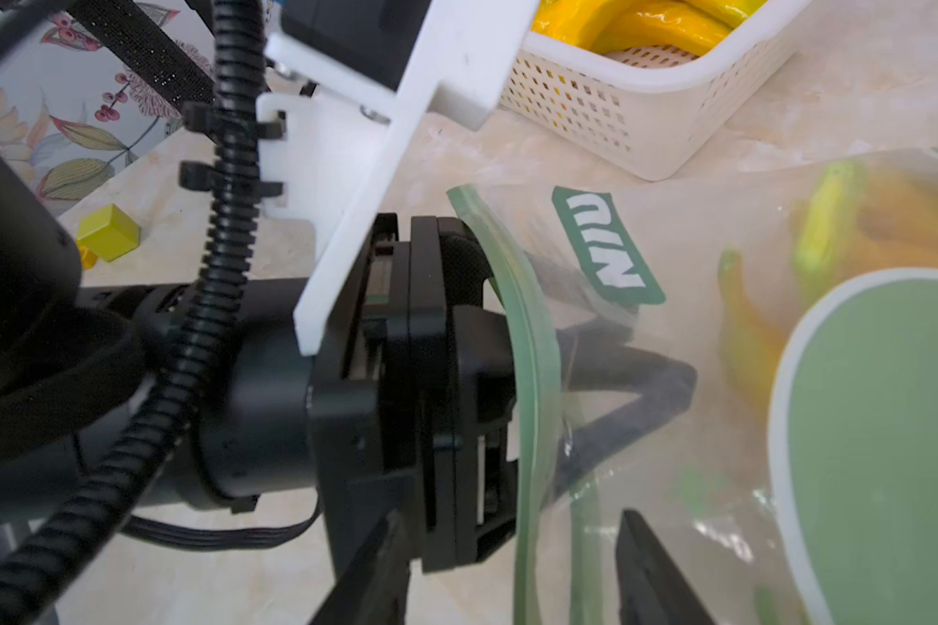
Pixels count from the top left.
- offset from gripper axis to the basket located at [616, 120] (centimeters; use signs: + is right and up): [5.6, 3.9]
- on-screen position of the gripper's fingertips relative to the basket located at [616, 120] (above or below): below
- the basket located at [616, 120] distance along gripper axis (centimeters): 23.2
